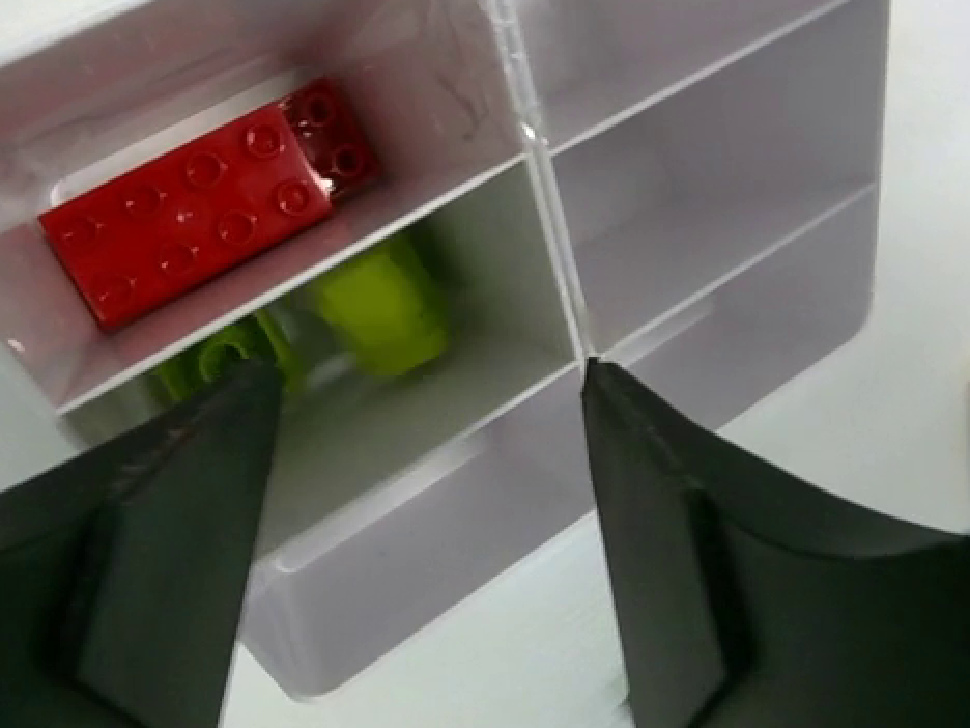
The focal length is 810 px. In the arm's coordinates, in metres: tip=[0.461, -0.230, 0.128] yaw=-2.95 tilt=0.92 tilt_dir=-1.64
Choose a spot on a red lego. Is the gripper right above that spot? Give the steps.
Red lego: at (168, 225)
Going straight down, the gripper lands at: (341, 343)
Gap right in the image ≈ -0.046 m
Gap up in the image ≈ 0.032 m
Image right, in the arm's axes = (cos(yaw), sin(yaw)) = (cos(-2.95), sin(-2.95)) = (-0.982, -0.190)
Image up, in the arm's axes = (-sin(yaw), cos(yaw)) = (0.190, -0.982)
Move = gap right × image right + gap up × image up = -0.046 × (-0.982, -0.190) + 0.032 × (0.190, -0.982) = (0.051, -0.023) m
New position = tip + move = (0.461, -0.230) + (0.051, -0.023) = (0.512, -0.253) m
Distance to move = √(0.051² + (-0.023)²) = 0.056 m
Lined up (within 0.02 m)? 0.056 ≥ 0.02, so no
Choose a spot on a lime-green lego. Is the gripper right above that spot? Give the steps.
Lime-green lego: at (380, 297)
Going straight down, the gripper lands at: (341, 343)
Gap right in the image ≈ 0.010 m
Gap up in the image ≈ 0.013 m
Image right, in the arm's axes = (cos(yaw), sin(yaw)) = (cos(-2.95), sin(-2.95)) = (-0.982, -0.190)
Image up, in the arm's axes = (-sin(yaw), cos(yaw)) = (0.190, -0.982)
Move = gap right × image right + gap up × image up = 0.010 × (-0.982, -0.190) + 0.013 × (0.190, -0.982) = (-0.007, -0.015) m
New position = tip + move = (0.461, -0.230) + (-0.007, -0.015) = (0.454, -0.245) m
Distance to move = √((-0.007)² + (-0.015)²) = 0.017 m
Lined up (within 0.02 m)? 0.017 < 0.02, so yes
